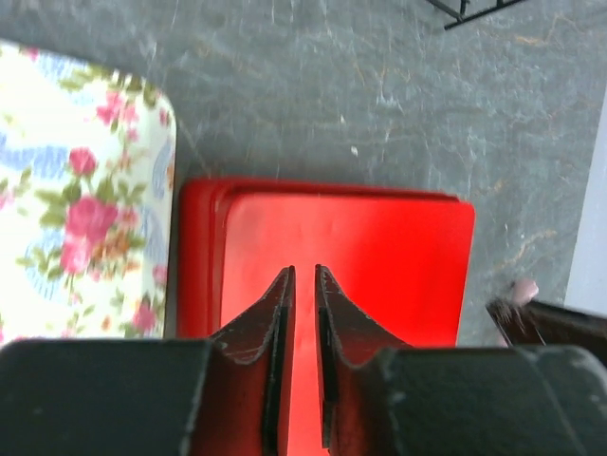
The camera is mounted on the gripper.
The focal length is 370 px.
In this image, the depth of the point at x=587, y=65 is roughly 53.5 centimeters.
In this image, the depth of the point at x=549, y=107 is roughly 48.5 centimeters.
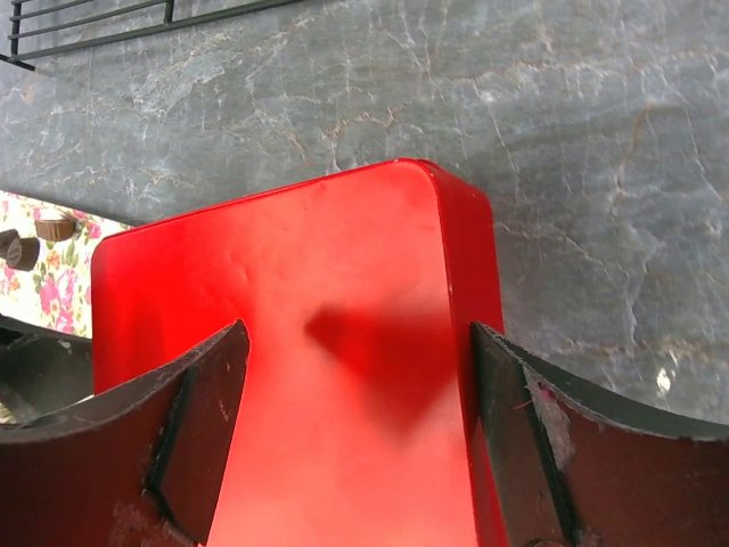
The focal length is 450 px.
In this image, the depth of the point at x=160, y=340 is roughly 20.1 centimeters.
In this image, the depth of the point at x=325, y=179 is roughly 15.3 centimeters.
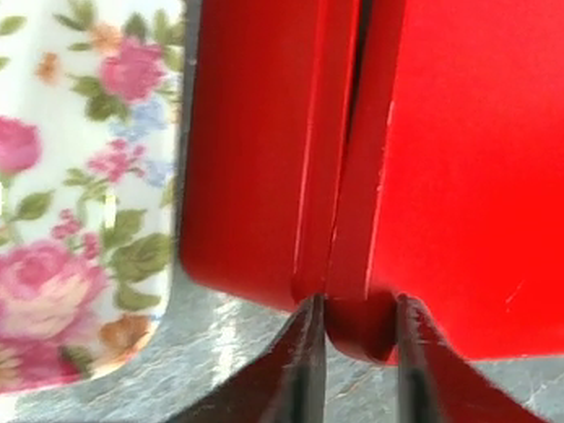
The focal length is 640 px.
In this image, the depth of the point at x=369, y=114 is roughly 14.8 centimeters.
In this image, the depth of the point at x=173, y=287 is roughly 19.7 centimeters.
